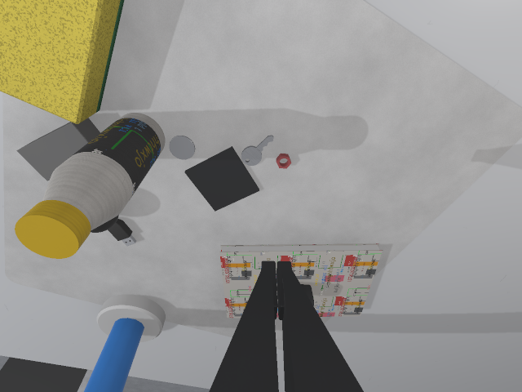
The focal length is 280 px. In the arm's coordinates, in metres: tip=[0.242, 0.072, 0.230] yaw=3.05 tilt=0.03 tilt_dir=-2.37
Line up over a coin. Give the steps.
Coin: at (182, 147)
Spot straight below the gripper: (267, 156)
Offset right in the image ≈ -0.081 m
Offset up in the image ≈ 0.011 m
Image right, in the arm's axes = (cos(yaw), sin(yaw)) = (cos(3.05), sin(3.05)) = (-0.996, 0.091)
Image up, in the arm's axes = (-sin(yaw), cos(yaw)) = (-0.091, -0.996)
Move = offset right × image right + offset up × image up = -0.081 × (-0.996, 0.091) + 0.011 × (-0.091, -0.996) = (0.080, -0.018) m
Target = tip + move = (0.242, 0.072) + (0.080, -0.018) = (0.322, 0.054) m
Distance to move = √(0.080² + (-0.018)²) = 0.082 m
Lined up to begin with (within 0.02 m)? 0.082 ≥ 0.02, so no
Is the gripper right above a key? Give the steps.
Key: at (255, 152)
Spot straight below the gripper: (267, 156)
Offset right in the image ≈ -0.012 m
Offset up in the image ≈ 0.006 m
Image right, in the arm's axes = (cos(yaw), sin(yaw)) = (cos(3.05), sin(3.05)) = (-0.996, 0.091)
Image up, in the arm's axes = (-sin(yaw), cos(yaw)) = (-0.091, -0.996)
Move = offset right × image right + offset up × image up = -0.012 × (-0.996, 0.091) + 0.006 × (-0.091, -0.996) = (0.011, -0.007) m
Target = tip + move = (0.242, 0.072) + (0.011, -0.007) = (0.253, 0.065) m
Distance to move = √(0.011² + (-0.007)²) = 0.013 m
Lined up (within 0.02 m)? 0.013 < 0.02, so yes
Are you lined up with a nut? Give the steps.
Nut: at (286, 163)
Spot straight below the gripper: (267, 156)
Offset right in the image ≈ 0.019 m
Offset up in the image ≈ -0.005 m
Image right, in the arm's axes = (cos(yaw), sin(yaw)) = (cos(3.05), sin(3.05)) = (-0.996, 0.091)
Image up, in the arm's axes = (-sin(yaw), cos(yaw)) = (-0.091, -0.996)
Move = offset right × image right + offset up × image up = 0.019 × (-0.996, 0.091) + (-0.005) × (-0.091, -0.996) = (-0.018, 0.007) m
Target = tip + move = (0.242, 0.072) + (-0.018, 0.007) = (0.224, 0.079) m
Distance to move = √((-0.018)² + 0.007²) = 0.019 m
Lined up (within 0.02 m)? 0.019 < 0.02, so yes
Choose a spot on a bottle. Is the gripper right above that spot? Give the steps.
Bottle: at (91, 186)
Spot straight below the gripper: (267, 156)
Offset right in the image ≈ -0.107 m
Offset up in the image ≈ 0.033 m (measured parallel to the ground, though from here the point appears below the landing spot)
Image right, in the arm's axes = (cos(yaw), sin(yaw)) = (cos(3.05), sin(3.05)) = (-0.996, 0.091)
Image up, in the arm's axes = (-sin(yaw), cos(yaw)) = (-0.091, -0.996)
Move = offset right × image right + offset up × image up = -0.107 × (-0.996, 0.091) + 0.033 × (-0.091, -0.996) = (0.104, -0.043) m
Target = tip + move = (0.242, 0.072) + (0.104, -0.043) = (0.346, 0.029) m
Distance to move = √(0.104² + (-0.043)²) = 0.113 m
Lined up (within 0.02 m)? 0.113 ≥ 0.02, so no
